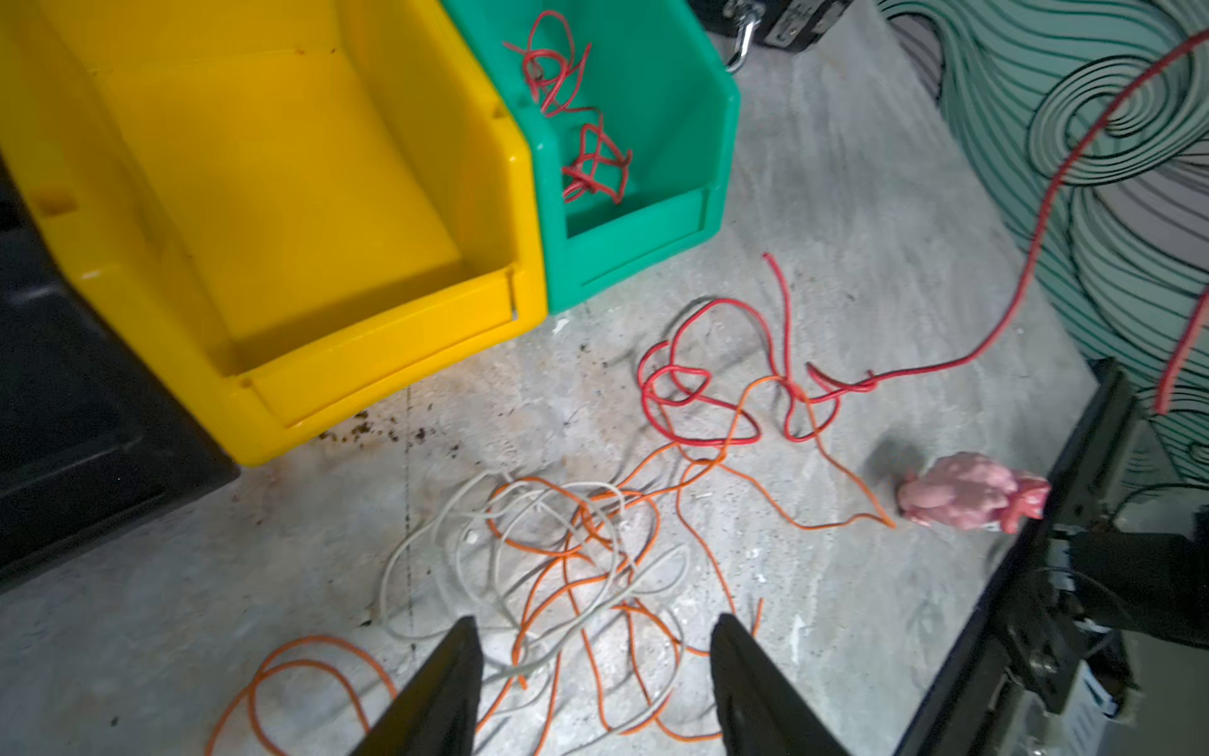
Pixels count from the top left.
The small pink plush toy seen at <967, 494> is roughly 4.2cm across.
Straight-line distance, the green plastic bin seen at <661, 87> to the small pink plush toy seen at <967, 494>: 26.9cm.
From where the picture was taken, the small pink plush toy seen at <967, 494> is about 23.9cm away.
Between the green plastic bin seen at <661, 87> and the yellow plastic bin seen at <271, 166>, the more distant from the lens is the green plastic bin.
